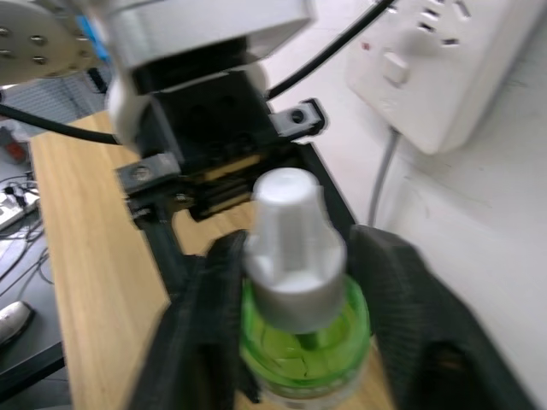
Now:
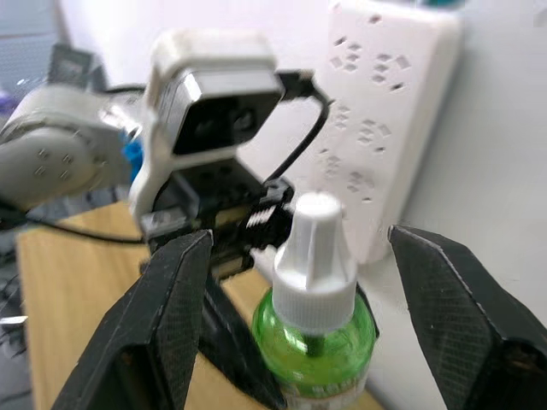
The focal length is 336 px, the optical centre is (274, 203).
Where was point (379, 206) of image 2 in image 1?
[473, 53]
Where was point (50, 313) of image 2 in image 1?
[68, 220]
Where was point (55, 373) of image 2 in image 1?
[76, 280]
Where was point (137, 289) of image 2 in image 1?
on the gripper
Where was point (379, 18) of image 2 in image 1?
out of view
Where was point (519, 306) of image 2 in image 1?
on the gripper
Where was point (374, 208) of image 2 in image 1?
[464, 59]
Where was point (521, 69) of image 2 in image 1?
out of view
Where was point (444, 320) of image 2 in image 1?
on the gripper
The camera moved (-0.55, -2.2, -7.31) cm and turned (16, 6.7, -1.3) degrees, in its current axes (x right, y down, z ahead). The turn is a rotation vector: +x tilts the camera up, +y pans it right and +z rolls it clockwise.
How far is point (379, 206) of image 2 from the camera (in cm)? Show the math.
Match in image 1: (473, 53)
Lens distortion: small
Without the rotation = (473, 53) rotated by (-16, -6.7, 1.3) degrees = (413, 164)
Parallax in y = 164 - 206 = -42 px
Pixels from centre = 164 - 203 = -39 px
Depth = (focal length * move down - pixels from centre * move ahead) / parallax = (336 * (-2.2) - (-39) * (-7.31)) / (-42) = (-739.2 - 285.09) / (-42) = -1024.29 / (-42) = 24.4 cm
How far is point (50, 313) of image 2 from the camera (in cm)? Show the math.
Match in image 1: (68, 220)
Lens distortion: small
Without the rotation = (68, 220) rotated by (-16, -6.7, 1.3) degrees = (-6, 318)
Parallax in x = -6 - 50 = -56 px
Pixels from centre = -6 - 274 = -280 px
Depth = (focal length * move right - pixels from centre * move ahead) / parallax = (336 * (-0.55) - (-280) * (-7.31)) / (-56) = (-184.8 - 2046.8) / (-56) = -2231.6 / (-56) = 39.9 cm
